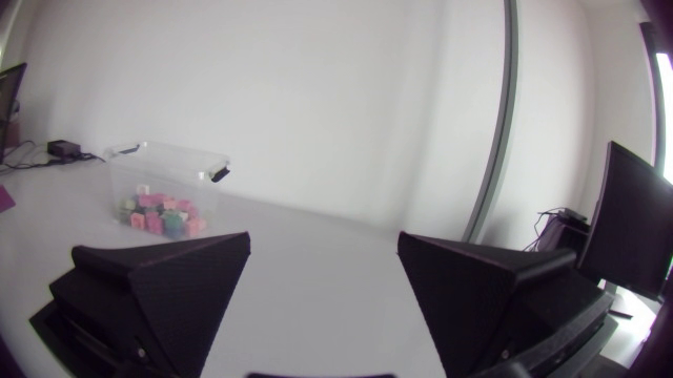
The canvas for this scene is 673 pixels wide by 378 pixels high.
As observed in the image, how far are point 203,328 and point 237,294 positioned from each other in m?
0.35

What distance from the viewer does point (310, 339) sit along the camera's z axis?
0.29m

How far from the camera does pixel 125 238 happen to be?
0.37 m

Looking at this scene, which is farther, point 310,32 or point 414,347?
point 310,32

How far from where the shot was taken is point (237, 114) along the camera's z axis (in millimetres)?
749

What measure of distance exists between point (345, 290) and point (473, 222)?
0.49 metres

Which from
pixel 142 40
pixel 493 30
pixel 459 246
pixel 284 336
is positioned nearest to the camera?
pixel 459 246

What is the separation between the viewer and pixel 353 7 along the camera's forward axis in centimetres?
68.5

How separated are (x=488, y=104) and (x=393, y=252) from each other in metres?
0.71

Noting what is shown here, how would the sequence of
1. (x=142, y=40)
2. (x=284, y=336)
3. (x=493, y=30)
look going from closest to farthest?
(x=284, y=336) < (x=142, y=40) < (x=493, y=30)

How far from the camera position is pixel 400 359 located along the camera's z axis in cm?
27.2

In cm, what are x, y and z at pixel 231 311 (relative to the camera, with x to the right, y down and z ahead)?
(-14.8, 21.0, 31.0)

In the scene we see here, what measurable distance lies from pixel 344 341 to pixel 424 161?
2.268 feet

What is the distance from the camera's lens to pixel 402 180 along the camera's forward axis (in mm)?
835

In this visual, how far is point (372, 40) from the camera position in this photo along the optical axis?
71.7 cm

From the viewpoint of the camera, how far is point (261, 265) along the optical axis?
45.6 centimetres

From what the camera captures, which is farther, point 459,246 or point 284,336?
point 284,336

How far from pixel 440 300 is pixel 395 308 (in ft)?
1.34

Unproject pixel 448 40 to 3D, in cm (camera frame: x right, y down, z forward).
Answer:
(46.7, -52.6, 72.4)

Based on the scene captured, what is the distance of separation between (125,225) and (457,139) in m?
1.09

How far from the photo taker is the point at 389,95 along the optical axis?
2.508 feet

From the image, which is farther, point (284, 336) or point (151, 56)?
point (151, 56)

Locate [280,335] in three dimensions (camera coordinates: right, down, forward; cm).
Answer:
(-6.8, 23.3, 29.0)
